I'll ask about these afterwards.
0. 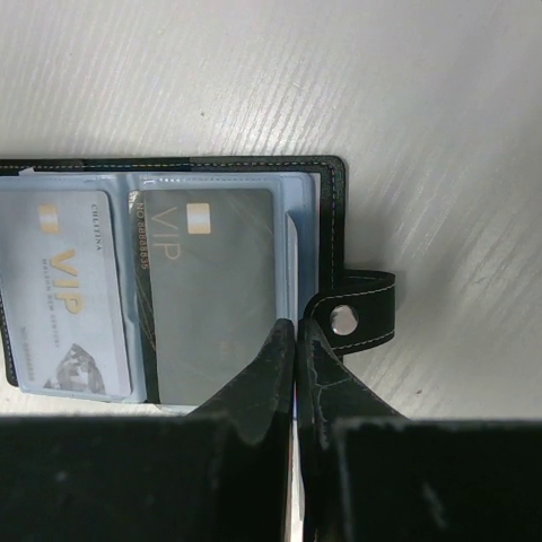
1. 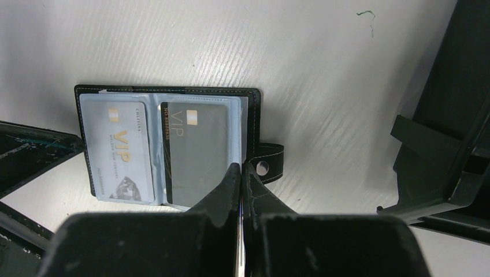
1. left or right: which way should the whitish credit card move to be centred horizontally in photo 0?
Right.
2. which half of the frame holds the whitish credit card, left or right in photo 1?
Left.
